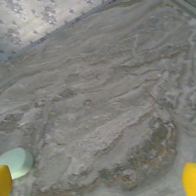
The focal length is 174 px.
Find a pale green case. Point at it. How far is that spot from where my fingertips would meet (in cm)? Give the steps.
Where the fingertips would meet: pixel (96, 172), depth ≈ 9.3 cm
Pale green case: pixel (15, 162), depth ≈ 25.5 cm
Ahead = object depth − fingertip depth = 25.5 − 9.3 = 16.2 cm
Right of the fingertips ≈ -11.9 cm
Down from the fingertips ≈ 4.7 cm
Total distance = √(ahead² + right² + down²) = √(16.2² + (-11.9)² + 4.7²) = 20.6 cm
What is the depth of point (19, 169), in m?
0.25
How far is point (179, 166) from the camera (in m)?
0.20
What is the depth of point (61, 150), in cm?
26.7
